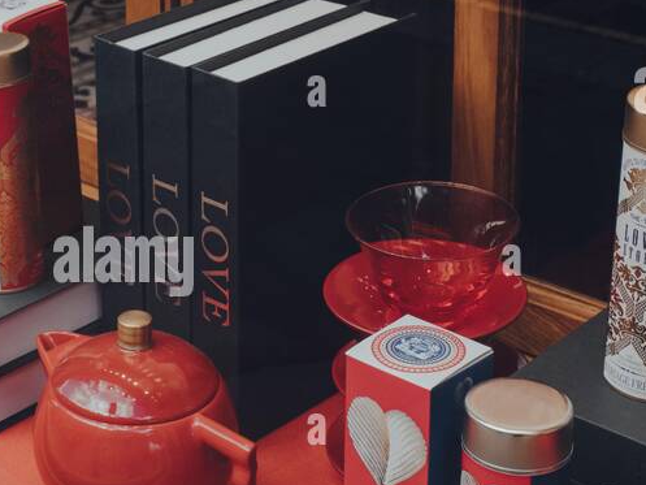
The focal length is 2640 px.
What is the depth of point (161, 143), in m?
1.449
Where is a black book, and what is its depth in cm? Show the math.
Location: (286, 199)
Edges: (242, 428), (330, 12)
Apparent size = √((330 − 242)² + (428 − 12)²) = 425 px
True size ≈ 23.4 cm
Depth = focal length × true size / apparent size = 2640 × 23.4 / 425 = 145.4 cm
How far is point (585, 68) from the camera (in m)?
1.365
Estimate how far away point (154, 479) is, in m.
1.363
